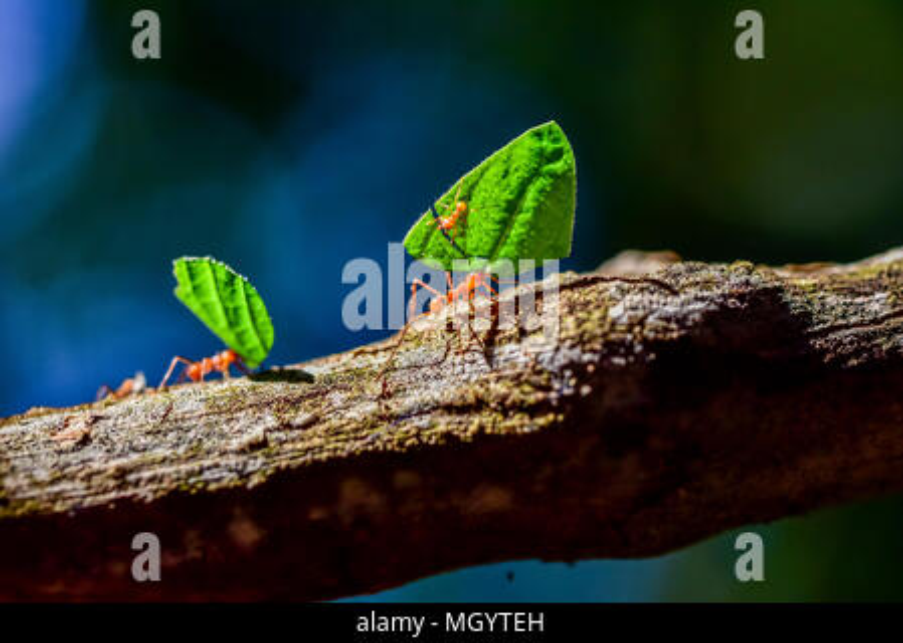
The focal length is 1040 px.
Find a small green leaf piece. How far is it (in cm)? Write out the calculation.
Position in the image: (507, 207)
Edges: (427, 264), (574, 159)
Apparent span = √((574 − 427)² + (264 − 159)²) = 181 px
Real span ≈ 1.4 cm
Depth = focal length × real span / apparent span = 1040 × 1.4 / 181 = 8.0 cm
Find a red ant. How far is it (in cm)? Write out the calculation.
Position in the image: (441, 304)
Edges: (381, 370), (489, 274)
Apparent span = √((489 − 381)² + (370 − 274)²) = 144 px
Real span ≈ 1.2 cm
Depth = focal length × real span / apparent span = 1040 × 1.2 / 144 = 8.7 cm
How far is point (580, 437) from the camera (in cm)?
7.5
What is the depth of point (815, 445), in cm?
7.9
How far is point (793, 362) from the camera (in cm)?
7.8
